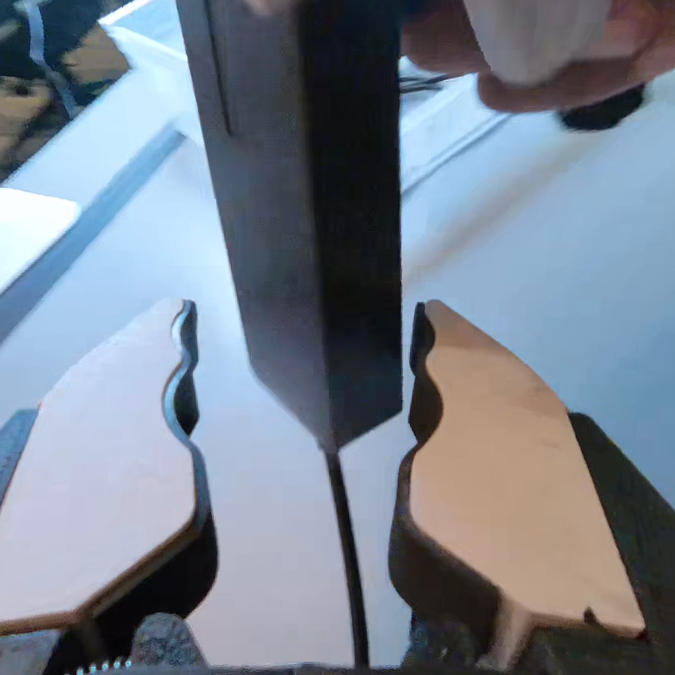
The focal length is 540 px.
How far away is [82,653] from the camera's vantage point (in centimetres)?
6.1

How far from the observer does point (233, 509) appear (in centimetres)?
24.6

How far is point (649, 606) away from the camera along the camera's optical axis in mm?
65

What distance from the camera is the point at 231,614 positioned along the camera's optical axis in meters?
0.217

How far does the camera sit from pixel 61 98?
2.167 meters

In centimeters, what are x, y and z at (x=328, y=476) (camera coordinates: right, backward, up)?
(-0.5, -24.5, -6.3)

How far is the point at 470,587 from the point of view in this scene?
0.217 feet

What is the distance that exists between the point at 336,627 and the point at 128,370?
154mm

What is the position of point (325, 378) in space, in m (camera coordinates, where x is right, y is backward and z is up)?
(-0.003, -0.112, -0.009)

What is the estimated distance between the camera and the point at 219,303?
0.338 m

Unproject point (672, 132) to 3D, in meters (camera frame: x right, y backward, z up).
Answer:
(0.194, -0.332, 0.120)

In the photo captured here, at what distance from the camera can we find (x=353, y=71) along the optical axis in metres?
0.084

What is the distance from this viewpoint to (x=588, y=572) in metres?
0.068
